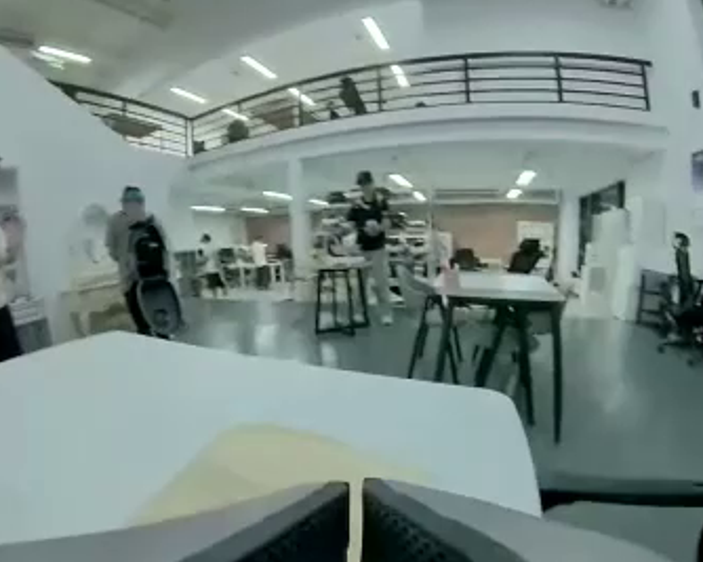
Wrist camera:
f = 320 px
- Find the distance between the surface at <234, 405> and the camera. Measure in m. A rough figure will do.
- 0.46 meters
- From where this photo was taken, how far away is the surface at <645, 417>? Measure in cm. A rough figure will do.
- 147 centimeters
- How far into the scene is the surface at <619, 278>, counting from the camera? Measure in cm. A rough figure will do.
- 373 centimeters
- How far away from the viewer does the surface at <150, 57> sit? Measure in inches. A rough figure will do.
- 234 inches
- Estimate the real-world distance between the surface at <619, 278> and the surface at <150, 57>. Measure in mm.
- 9962 millimeters
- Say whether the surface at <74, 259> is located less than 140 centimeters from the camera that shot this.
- No
